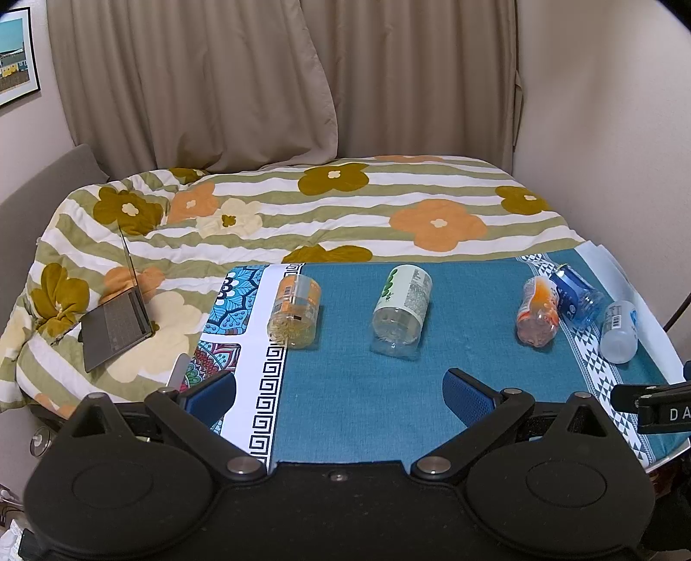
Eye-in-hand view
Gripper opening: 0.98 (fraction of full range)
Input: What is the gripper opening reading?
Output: 0.98 of full range
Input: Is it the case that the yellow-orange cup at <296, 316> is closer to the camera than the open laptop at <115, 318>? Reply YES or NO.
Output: YES
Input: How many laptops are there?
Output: One
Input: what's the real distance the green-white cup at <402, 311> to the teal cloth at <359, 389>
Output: approximately 10.2 cm
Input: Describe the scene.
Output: A black gripper points at a surface with a blue patterned cloth, where several clear bottle-like containers with colourful labels are lying or standing. Behind it is a bed with a striped, flowered quilt and a laptop on it. Taupe curtains hang at the back, and part of a framed picture shows on the left wall.
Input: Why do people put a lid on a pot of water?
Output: A lid keeps the heat in, so the water boils faster.
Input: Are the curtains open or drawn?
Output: Drawn
